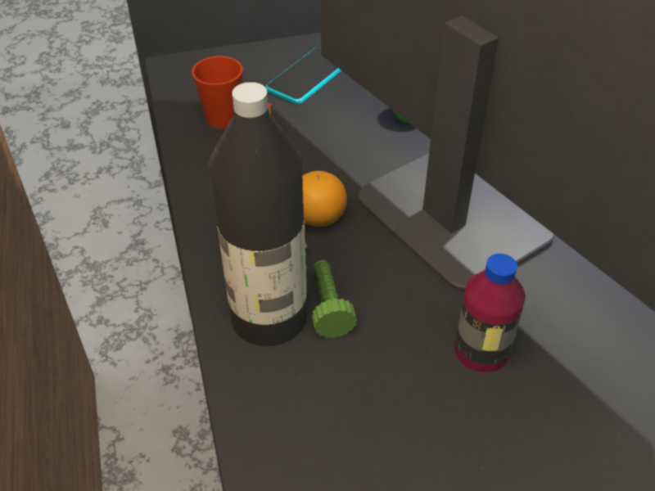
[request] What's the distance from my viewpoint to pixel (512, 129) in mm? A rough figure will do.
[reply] ~855 mm.
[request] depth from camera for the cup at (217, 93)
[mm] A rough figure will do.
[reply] ~1105 mm.
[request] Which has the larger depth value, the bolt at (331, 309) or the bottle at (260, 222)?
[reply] The bolt.
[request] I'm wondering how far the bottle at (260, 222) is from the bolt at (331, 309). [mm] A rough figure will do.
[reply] ~162 mm.
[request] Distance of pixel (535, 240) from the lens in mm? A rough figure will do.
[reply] ~986 mm.
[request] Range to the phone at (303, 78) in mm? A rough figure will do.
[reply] ~1232 mm.
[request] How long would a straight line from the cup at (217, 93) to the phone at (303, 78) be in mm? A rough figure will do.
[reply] ~179 mm.
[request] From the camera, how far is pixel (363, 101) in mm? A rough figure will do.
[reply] ~1205 mm.
